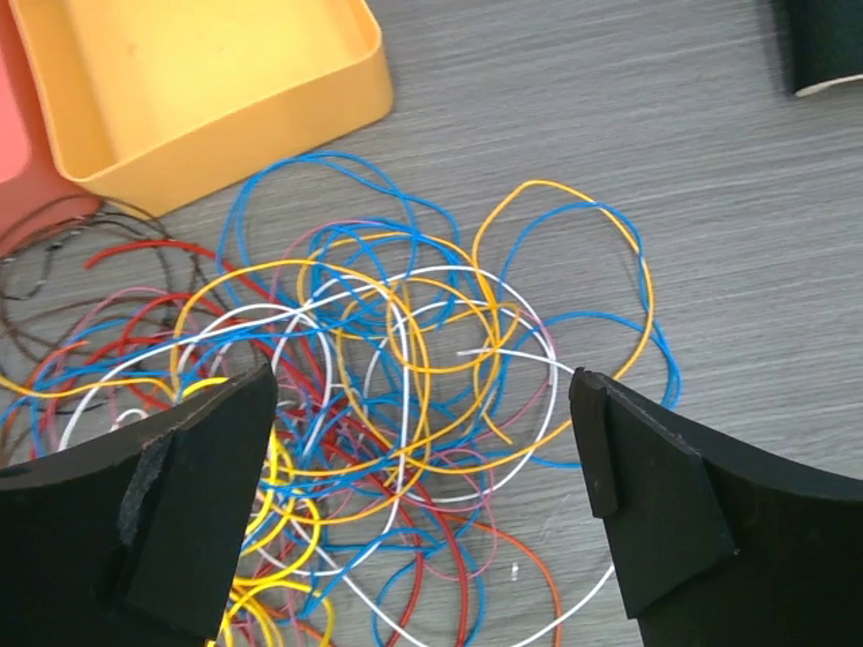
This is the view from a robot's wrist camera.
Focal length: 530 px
(1) Are the jaws located right of the orange bin at pixel column 31, row 182 in this frame? Format: JSON
Solution: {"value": true}
(2) Which side of the image would the orange bin at pixel column 31, row 182 move toward on its way to the yellow bin at pixel column 171, row 97, the left or the right? Format: JSON
Solution: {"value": "right"}
(3) If the gripper moves 26 cm forward, will its fingertips undershoot the orange bin at pixel column 31, row 182? Format: JSON
Solution: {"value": false}
